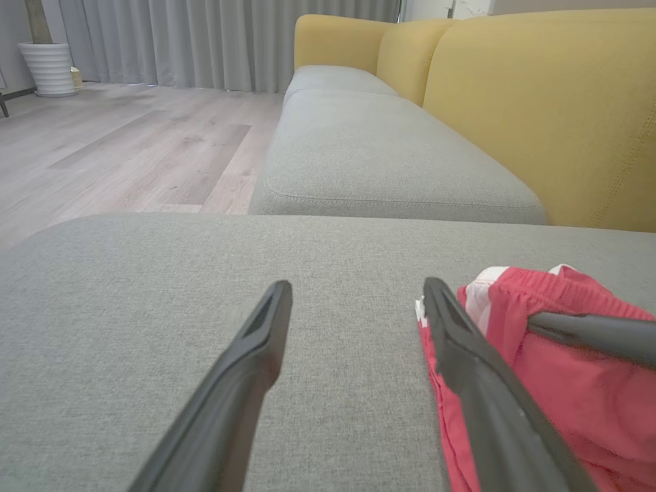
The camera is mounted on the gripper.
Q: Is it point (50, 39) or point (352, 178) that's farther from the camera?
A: point (50, 39)
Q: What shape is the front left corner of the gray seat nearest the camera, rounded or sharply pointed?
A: Rounded
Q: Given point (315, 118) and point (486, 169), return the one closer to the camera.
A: point (486, 169)
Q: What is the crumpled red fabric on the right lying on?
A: The gray sofa seat
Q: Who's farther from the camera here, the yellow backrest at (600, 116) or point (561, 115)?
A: point (561, 115)
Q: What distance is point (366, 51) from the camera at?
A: 2509 mm
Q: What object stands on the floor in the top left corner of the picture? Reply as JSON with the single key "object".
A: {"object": "white plant pot"}
